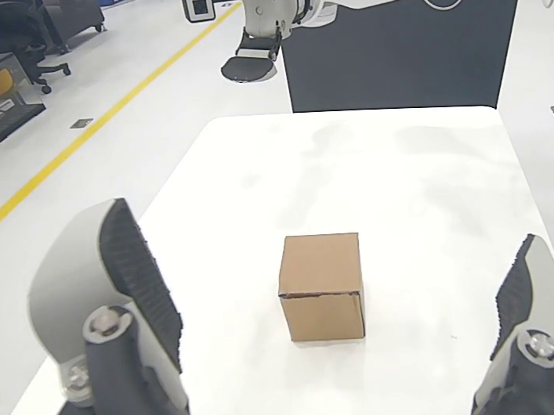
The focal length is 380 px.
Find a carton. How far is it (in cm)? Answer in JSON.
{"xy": [320, 288], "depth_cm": 35.6}
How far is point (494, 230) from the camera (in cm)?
49.1
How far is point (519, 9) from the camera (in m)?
3.278
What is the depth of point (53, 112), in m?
2.683
